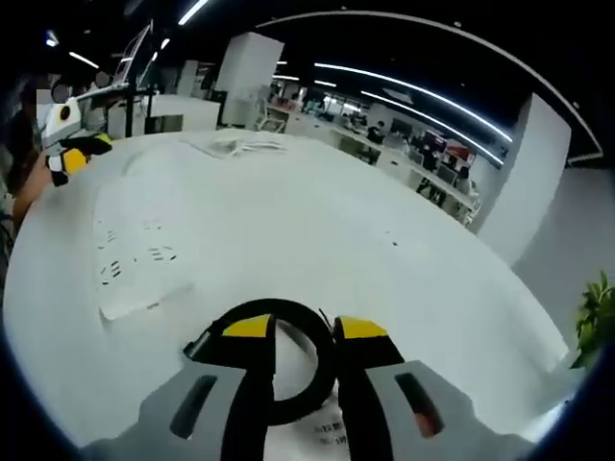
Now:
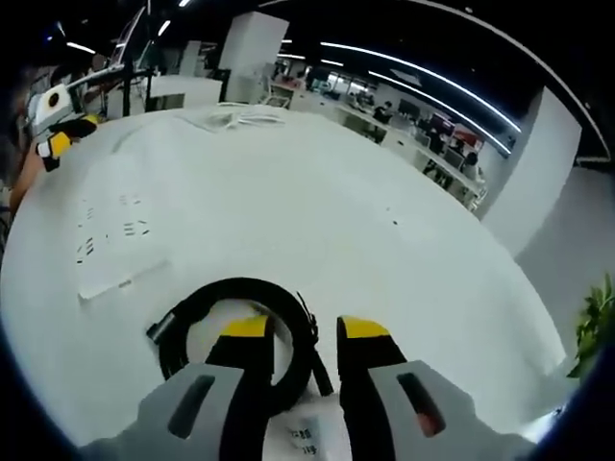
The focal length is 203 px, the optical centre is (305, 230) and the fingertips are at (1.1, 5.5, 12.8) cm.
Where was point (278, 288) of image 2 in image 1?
[303, 307]
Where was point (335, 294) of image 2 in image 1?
[349, 309]
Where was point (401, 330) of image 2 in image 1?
[408, 340]
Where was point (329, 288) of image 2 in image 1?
[343, 304]
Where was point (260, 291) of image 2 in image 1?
[286, 310]
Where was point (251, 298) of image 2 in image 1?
[277, 317]
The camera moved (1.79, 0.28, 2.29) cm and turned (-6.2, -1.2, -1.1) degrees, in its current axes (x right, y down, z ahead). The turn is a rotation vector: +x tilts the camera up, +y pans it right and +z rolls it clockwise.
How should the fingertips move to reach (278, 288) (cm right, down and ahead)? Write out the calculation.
Same point in image 1: (303, 307)
Lens distortion: small
Corrected for the turn = (303, 307) rotated by (6.2, 1.2, 1.1) degrees = (306, 283)
Parallax in x = 306 - 278 = 28 px
Pixels from centre = 306 - 305 = 1 px
Depth = (focal length * move right - pixels from centre * move ahead) / parallax = (203 * 1.79 - 1 * 2.29) / 28 = (363.37 - 2.29) / 28 = 361.08 / 28 = 12.9 cm
Right of the camera = (x - centre x) * depth / focal length = (278 - 305) * 12.9 / 203 = -1.7 cm
Down from the camera = (y - centre y) * depth / focal length = (288 - 230) * 12.9 / 203 = 3.7 cm
From the fingertips = (right, down, depth) - fingertips = (-1.7, 3.7, 12.9) - (1.1, 5.5, 12.8) = (-2.8, -1.8, 0.1) cm
Between the fingers? maybe
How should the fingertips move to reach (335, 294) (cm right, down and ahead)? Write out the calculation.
Same point in image 1: (349, 309)
Lens distortion: too large to triangulate
Depth by eye ~ 17.1 cm
Right of the camera ~ 2.6 cm
Down from the camera ~ 5.6 cm
From the fingertips = (right, down, depth) - fingertips = (2.6, 5.6, 17.1) - (1.1, 5.5, 12.8) = (1.5, 0.1, 4.3) cm
Between the fingers? no
